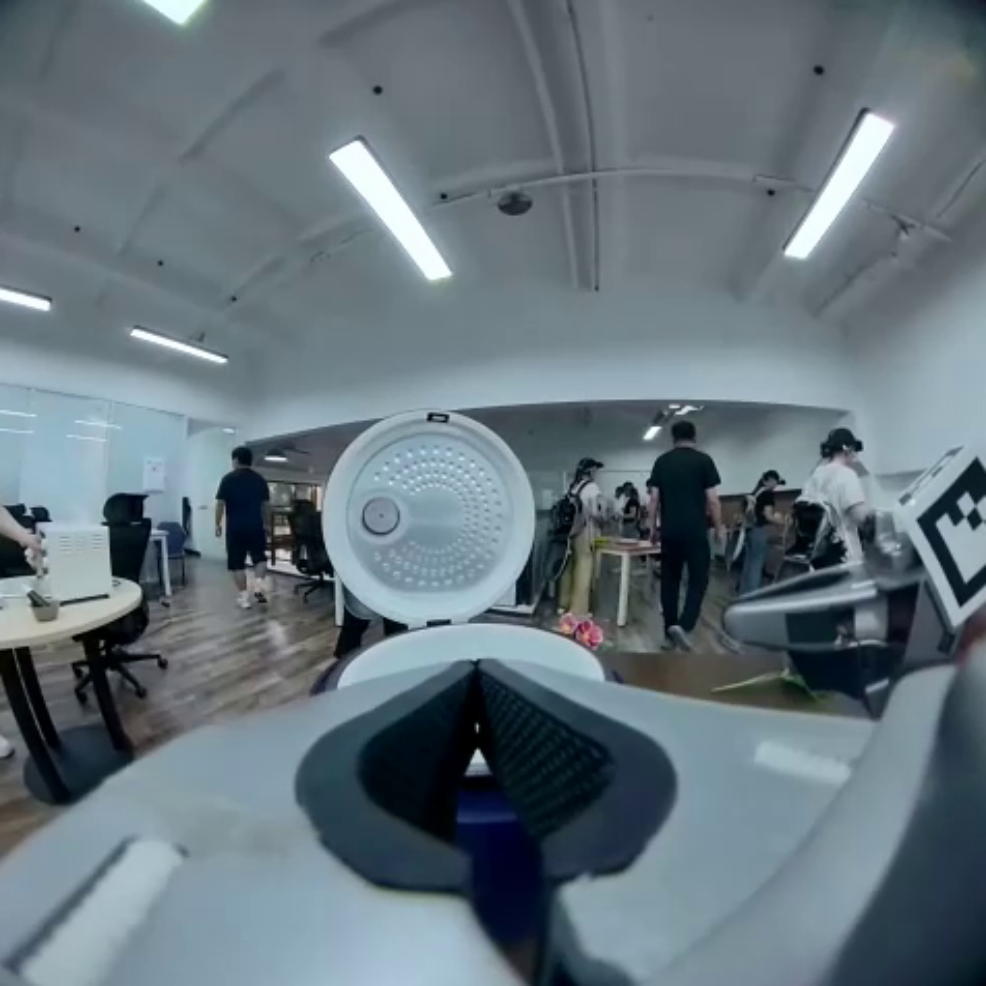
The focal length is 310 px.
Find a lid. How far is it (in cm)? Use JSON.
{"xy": [427, 516], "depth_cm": 38.3}
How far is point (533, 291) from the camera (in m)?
2.917
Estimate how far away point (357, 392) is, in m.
3.712
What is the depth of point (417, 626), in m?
0.352
